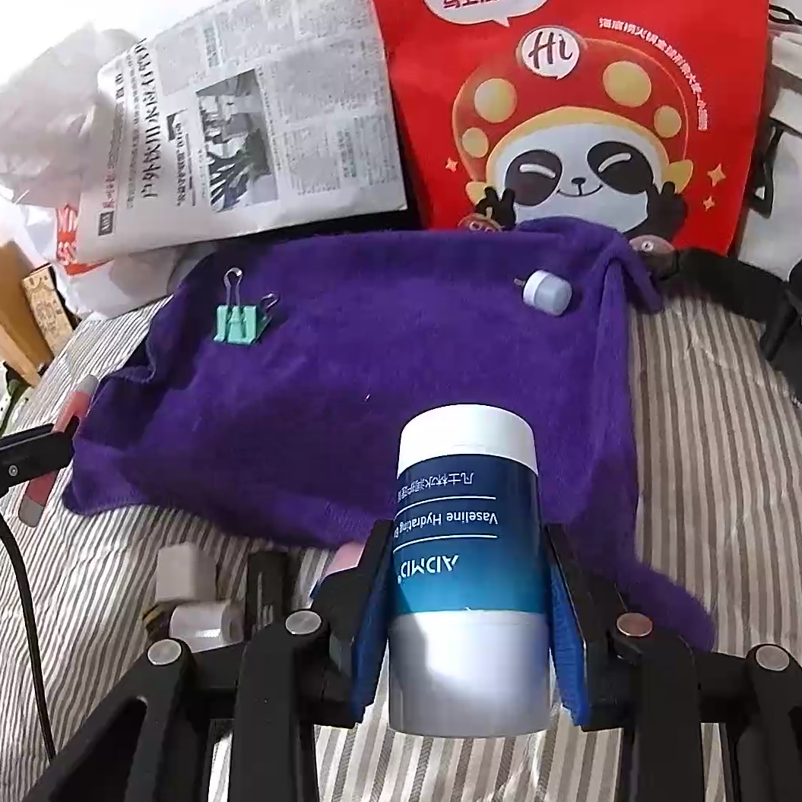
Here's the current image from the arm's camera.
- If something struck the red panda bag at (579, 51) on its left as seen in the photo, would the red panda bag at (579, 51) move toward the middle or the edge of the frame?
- the edge
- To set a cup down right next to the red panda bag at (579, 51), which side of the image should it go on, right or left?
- right
